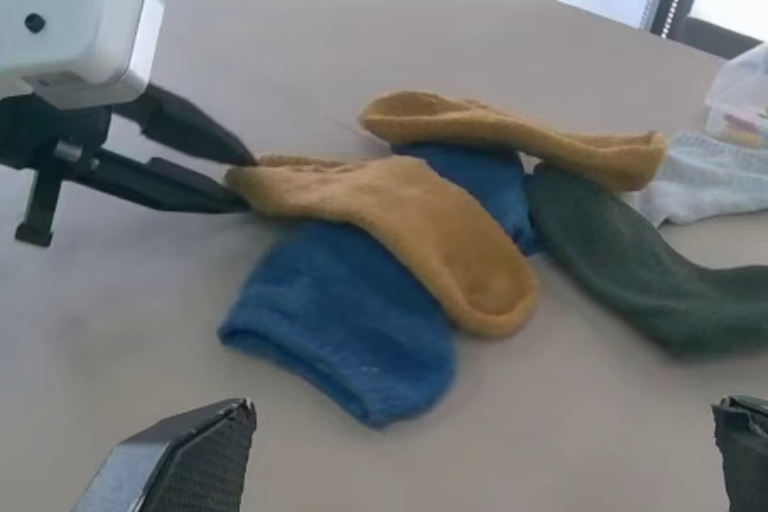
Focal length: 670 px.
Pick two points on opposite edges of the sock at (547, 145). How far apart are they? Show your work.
Physical size ≈ 16.6 cm
Edge pixels: (363, 112), (657, 165)
Size in pixels = sqrt((657 - 363)^2 + (165 - 112)^2) = 299 px
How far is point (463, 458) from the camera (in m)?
0.239
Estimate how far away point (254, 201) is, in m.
0.321
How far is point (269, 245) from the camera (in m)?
0.320
